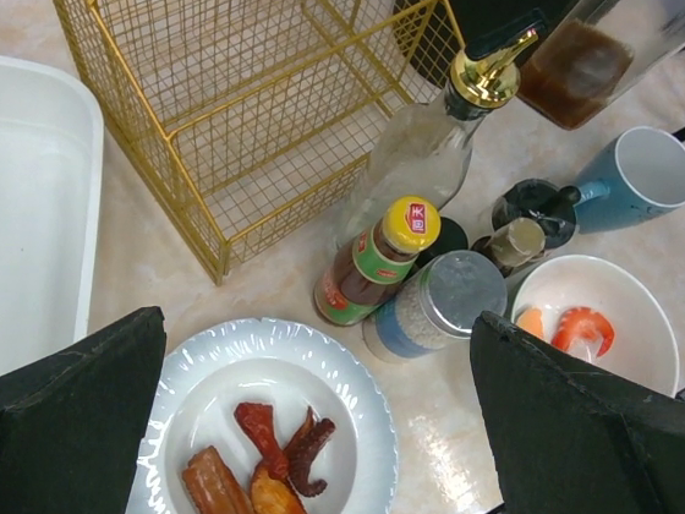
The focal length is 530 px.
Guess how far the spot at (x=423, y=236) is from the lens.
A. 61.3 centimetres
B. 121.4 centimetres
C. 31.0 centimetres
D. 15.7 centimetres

C. 31.0 centimetres

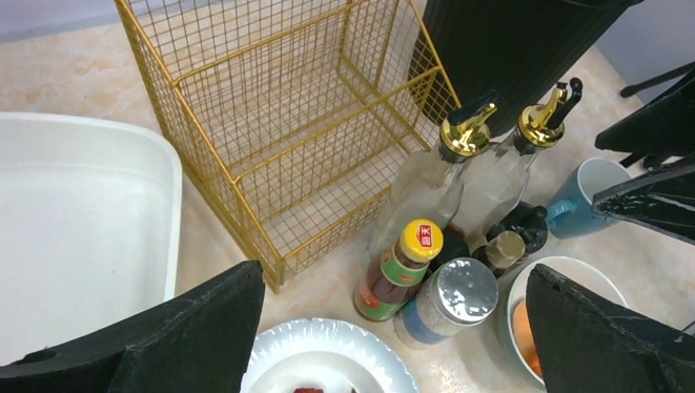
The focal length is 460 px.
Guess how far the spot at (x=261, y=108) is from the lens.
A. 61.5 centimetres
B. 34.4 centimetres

A. 61.5 centimetres

